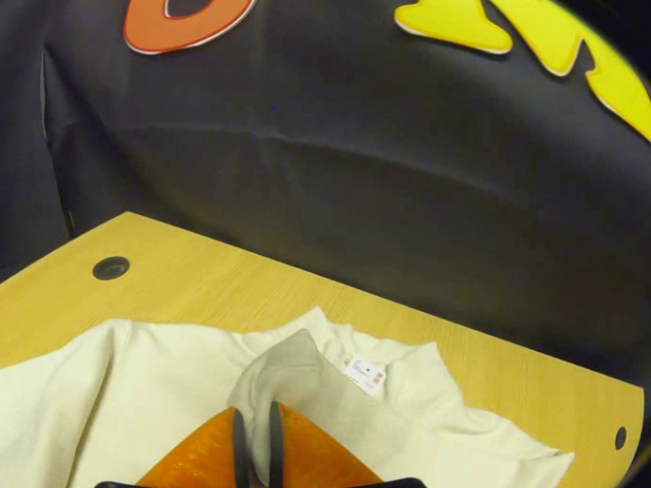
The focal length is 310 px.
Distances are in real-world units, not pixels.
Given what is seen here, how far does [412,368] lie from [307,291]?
165 millimetres

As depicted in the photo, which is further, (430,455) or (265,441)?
(430,455)

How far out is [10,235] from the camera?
436 millimetres

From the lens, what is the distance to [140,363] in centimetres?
21.6

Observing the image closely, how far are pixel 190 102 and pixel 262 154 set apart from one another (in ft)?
0.449

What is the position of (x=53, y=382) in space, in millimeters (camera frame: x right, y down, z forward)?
(-224, 129, 156)

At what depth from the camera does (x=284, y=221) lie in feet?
1.291

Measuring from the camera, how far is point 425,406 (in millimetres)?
232

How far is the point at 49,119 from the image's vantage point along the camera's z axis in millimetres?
419

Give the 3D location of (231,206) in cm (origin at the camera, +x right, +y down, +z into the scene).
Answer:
(-12.7, -6.0, 40.8)

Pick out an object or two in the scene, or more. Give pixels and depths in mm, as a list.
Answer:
- small label (364, 374): 255 mm
- garment (73, 407): 143 mm
- sleeve (278, 368): 166 mm
- table (216, 282): 357 mm

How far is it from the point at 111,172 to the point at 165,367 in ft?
1.454

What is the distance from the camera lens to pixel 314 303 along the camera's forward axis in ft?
1.157

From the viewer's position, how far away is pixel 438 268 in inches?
13.86

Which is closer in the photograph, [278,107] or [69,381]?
[69,381]

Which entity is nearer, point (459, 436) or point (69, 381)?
point (69, 381)

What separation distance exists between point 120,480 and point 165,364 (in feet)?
0.423

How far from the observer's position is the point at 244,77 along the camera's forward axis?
0.310m
